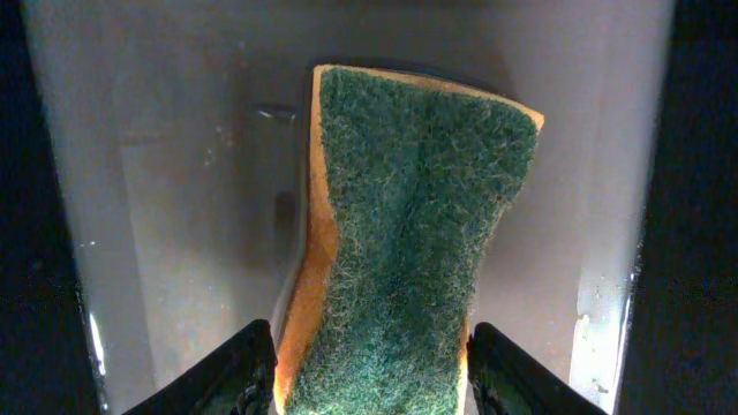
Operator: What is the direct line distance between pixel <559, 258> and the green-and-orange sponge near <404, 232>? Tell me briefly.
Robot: About 6.0 cm apart.
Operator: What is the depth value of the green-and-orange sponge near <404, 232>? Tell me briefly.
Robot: The green-and-orange sponge near <404, 232> sits about 8.8 cm away.
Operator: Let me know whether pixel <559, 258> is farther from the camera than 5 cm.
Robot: yes
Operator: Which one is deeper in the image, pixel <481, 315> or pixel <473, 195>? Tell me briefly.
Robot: Pixel <481, 315> is further away.
